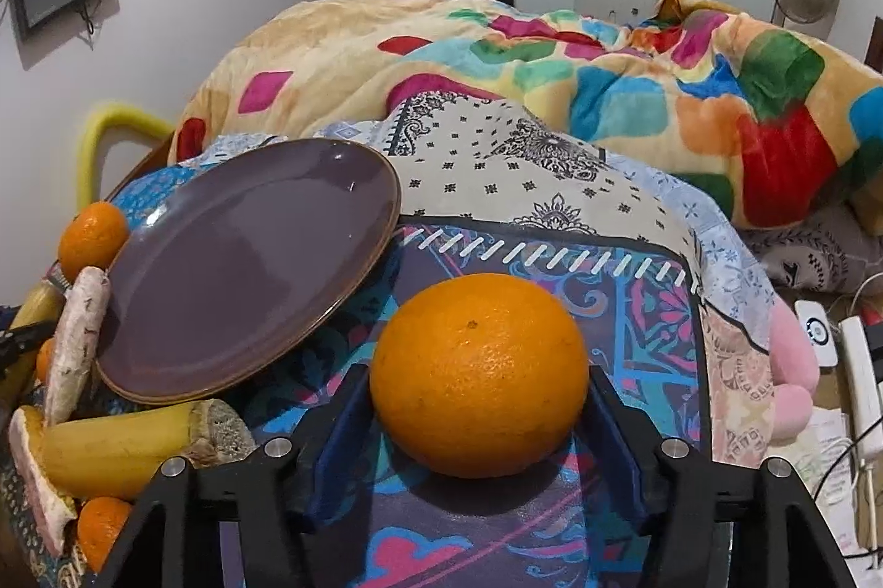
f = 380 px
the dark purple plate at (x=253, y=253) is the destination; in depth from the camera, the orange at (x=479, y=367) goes farther
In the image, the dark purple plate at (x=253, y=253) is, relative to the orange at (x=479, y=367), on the left.
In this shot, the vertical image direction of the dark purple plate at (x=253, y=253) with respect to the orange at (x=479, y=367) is up.
